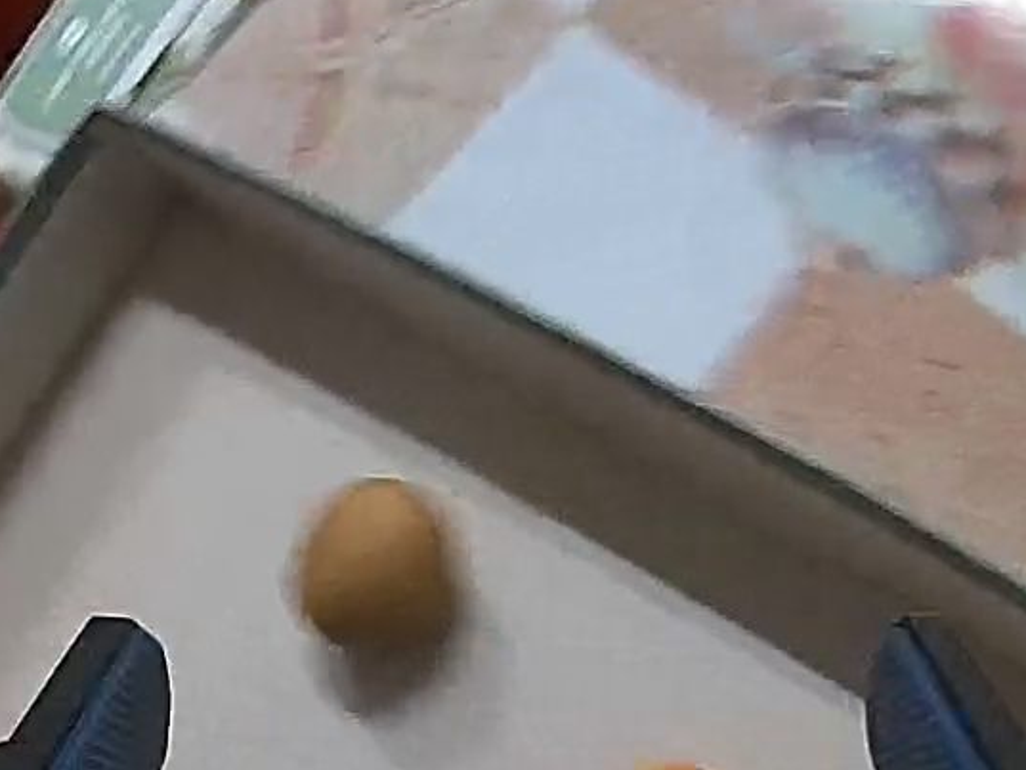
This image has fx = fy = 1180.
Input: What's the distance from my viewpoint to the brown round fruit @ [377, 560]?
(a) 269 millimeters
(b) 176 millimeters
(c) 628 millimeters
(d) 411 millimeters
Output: b
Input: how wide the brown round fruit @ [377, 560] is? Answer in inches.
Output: 1.0 inches
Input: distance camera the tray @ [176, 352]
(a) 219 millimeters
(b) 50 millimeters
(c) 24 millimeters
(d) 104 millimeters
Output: a
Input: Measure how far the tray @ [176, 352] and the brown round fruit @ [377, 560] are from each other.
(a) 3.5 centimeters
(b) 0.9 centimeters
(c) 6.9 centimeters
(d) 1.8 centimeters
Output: c
